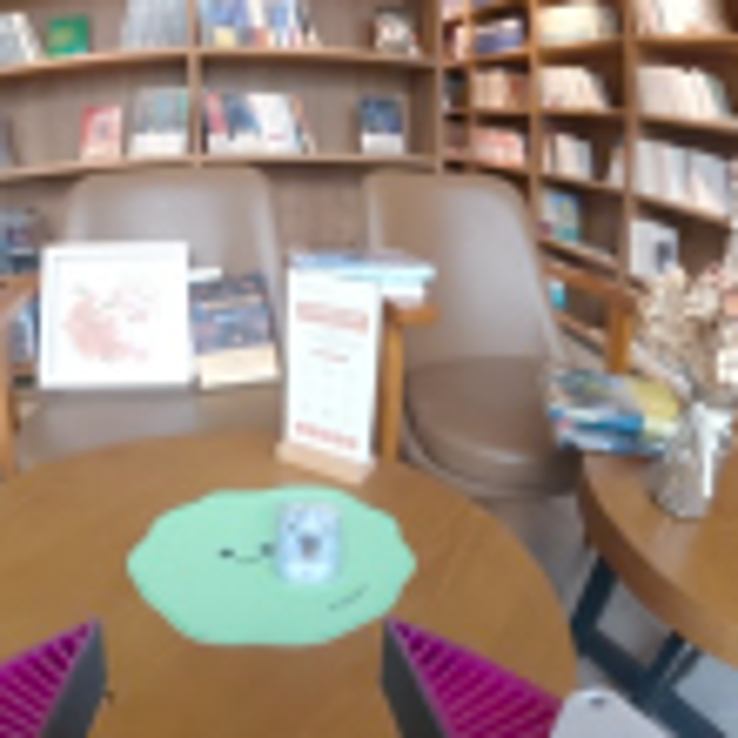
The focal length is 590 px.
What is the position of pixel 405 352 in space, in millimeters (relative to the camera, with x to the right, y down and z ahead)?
(81, -37, 1266)

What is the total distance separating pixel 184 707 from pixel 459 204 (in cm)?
121.8

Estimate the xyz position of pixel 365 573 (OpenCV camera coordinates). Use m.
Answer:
(0.002, 0.179, 0.498)

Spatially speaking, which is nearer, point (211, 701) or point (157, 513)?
point (211, 701)

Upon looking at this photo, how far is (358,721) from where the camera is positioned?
1.164 ft

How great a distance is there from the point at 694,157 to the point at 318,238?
1.66 m

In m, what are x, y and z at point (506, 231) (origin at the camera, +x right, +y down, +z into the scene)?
(0.343, -0.332, 1.379)

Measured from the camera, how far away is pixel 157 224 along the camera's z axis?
3.729 feet

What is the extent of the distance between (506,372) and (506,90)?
2762mm

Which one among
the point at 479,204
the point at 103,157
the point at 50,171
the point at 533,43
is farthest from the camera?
the point at 533,43

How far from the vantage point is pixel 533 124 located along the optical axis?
9.945 feet

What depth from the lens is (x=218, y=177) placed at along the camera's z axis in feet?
3.88

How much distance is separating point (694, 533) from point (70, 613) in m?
0.65

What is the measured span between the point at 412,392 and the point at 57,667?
1025 millimetres

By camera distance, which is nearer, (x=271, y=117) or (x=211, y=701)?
(x=211, y=701)

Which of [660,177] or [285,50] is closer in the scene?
[285,50]

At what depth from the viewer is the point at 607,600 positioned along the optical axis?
93.6 centimetres

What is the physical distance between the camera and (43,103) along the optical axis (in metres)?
1.81

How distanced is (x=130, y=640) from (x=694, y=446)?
0.60 m

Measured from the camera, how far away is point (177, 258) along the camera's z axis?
109.7 centimetres

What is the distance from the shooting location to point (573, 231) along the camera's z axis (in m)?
3.09

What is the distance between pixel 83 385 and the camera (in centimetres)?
100.2

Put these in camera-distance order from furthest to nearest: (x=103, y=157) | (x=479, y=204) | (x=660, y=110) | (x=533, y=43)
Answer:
(x=533, y=43) > (x=660, y=110) > (x=103, y=157) > (x=479, y=204)
